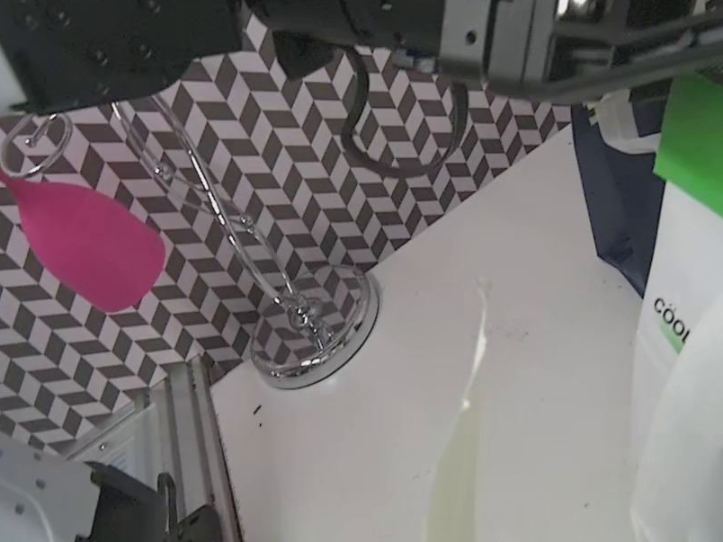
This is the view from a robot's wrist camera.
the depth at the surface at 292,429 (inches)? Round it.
22 inches.
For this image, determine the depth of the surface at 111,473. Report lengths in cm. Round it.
41 centimeters.
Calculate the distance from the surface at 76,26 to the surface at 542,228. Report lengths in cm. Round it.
47 centimeters.
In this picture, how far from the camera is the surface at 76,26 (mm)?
201 millimeters.
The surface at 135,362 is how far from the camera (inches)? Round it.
26 inches.
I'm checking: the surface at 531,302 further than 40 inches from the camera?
No.
